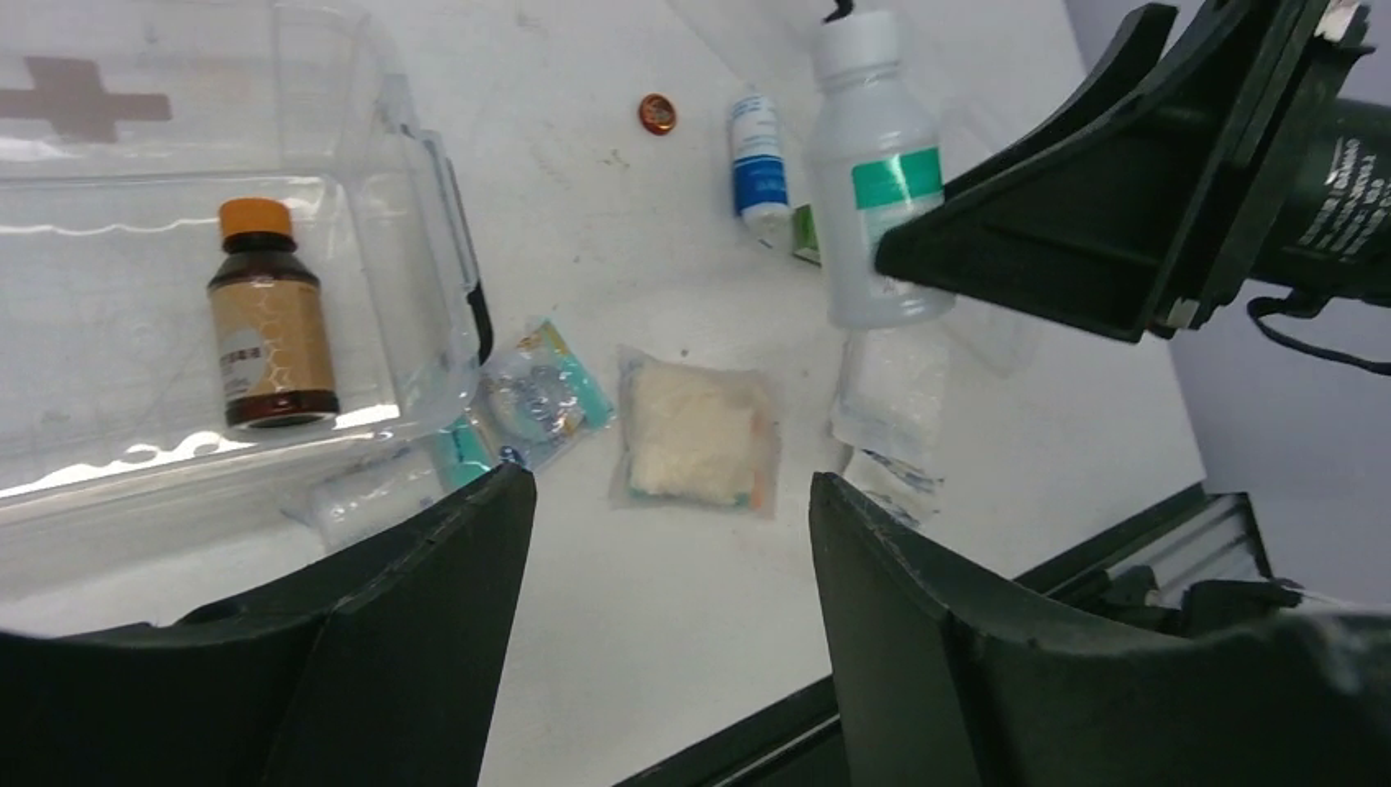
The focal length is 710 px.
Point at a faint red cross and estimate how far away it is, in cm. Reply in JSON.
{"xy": [69, 99], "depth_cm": 31.2}
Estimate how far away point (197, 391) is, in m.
0.317
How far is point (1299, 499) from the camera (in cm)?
69.9
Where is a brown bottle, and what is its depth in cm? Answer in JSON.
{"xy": [263, 287], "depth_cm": 29.6}
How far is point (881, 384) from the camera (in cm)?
50.0
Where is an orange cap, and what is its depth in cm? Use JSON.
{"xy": [253, 213], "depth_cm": 30.8}
